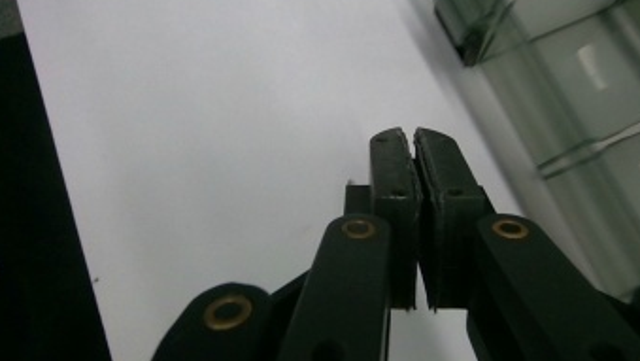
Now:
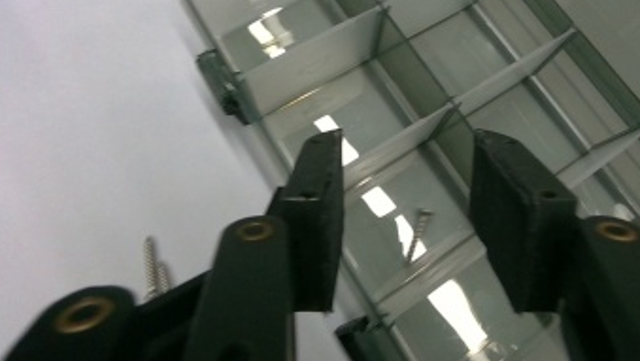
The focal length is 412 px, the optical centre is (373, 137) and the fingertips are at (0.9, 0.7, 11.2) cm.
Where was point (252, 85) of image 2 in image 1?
[521, 9]
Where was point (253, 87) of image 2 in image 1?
[522, 12]
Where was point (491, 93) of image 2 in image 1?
out of view
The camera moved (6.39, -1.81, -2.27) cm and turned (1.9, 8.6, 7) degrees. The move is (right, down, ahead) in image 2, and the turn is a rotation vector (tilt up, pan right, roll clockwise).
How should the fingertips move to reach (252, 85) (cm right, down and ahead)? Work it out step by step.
In image 1: (521, 9)
Lens distortion: small
Corrected for the turn = (521, 9) rotated by (-1.9, -8.6, -7) degrees = (439, 16)
Parallax in x = 439 - 252 = 187 px
Pixels from centre = 439 - 373 = 66 px
Depth = (focal length * move right - pixels from centre * move ahead) / parallax = (412 * 6.39 - 66 * (-2.27)) / 187 = (2632.68 - (-149.82)) / 187 = 2782.5 / 187 = 14.9 cm
Right of the camera = (x - centre x) * depth / focal length = (252 - 373) * 14.9 / 412 = -4.4 cm
Down from the camera = (y - centre y) * depth / focal length = (85 - 137) * 14.9 / 412 = -1.9 cm
Offset = (right, down, depth) - fingertips = (-4.4, -1.9, 14.9) - (0.9, 0.7, 11.2) = (-5.3, -2.6, 3.7) cm
Between the fingers? no
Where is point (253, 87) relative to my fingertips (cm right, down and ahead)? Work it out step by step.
In image 1: (522, 12)
Lens distortion: small
Corrected for the turn = (522, 12) rotated by (-1.9, -8.6, -7) degrees = (440, 19)
Parallax in x = 440 - 253 = 187 px
Pixels from centre = 440 - 373 = 67 px
Depth = (focal length * move right - pixels from centre * move ahead) / parallax = (412 * 6.39 - 67 * (-2.27)) / 187 = (2632.68 - (-152.09)) / 187 = 2784.77 / 187 = 14.9 cm
Right of the camera = (x - centre x) * depth / focal length = (253 - 373) * 14.9 / 412 = -4.3 cm
Down from the camera = (y - centre y) * depth / focal length = (87 - 137) * 14.9 / 412 = -1.8 cm
Offset = (right, down, depth) - fingertips = (-4.3, -1.8, 14.9) - (0.9, 0.7, 11.2) = (-5.2, -2.5, 3.7) cm
Between the fingers? no
